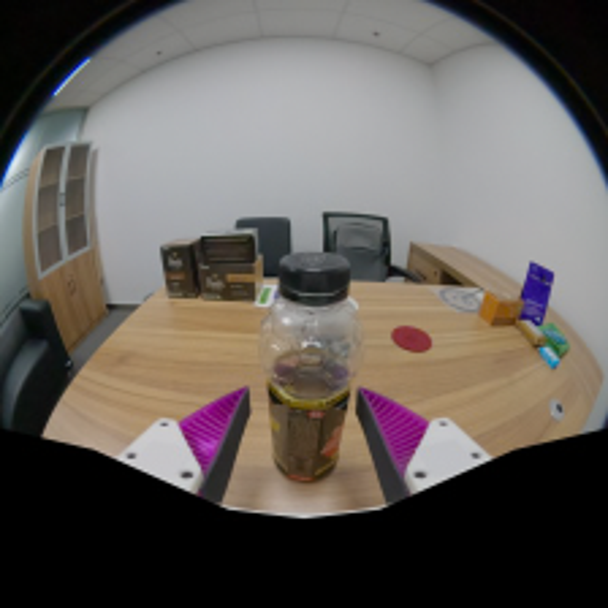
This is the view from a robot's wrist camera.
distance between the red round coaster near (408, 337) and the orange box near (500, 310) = 0.316 metres
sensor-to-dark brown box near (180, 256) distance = 0.532 metres
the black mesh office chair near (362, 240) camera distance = 1.270 metres
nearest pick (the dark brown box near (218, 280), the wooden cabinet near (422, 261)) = the dark brown box
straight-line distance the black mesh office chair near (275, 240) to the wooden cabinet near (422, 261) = 0.927 metres
